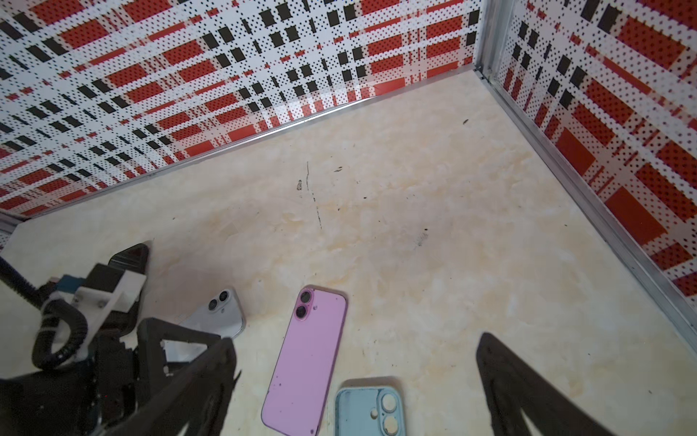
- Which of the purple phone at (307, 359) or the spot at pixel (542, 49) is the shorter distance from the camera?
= purple phone at (307, 359)
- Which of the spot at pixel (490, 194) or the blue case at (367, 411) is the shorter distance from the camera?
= blue case at (367, 411)
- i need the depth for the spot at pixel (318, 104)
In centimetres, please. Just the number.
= 56.3
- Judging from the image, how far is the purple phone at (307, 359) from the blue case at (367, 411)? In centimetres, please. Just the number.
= 8.7
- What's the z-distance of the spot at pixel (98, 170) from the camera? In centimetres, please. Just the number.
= 58.8
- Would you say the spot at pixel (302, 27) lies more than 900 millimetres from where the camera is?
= No.
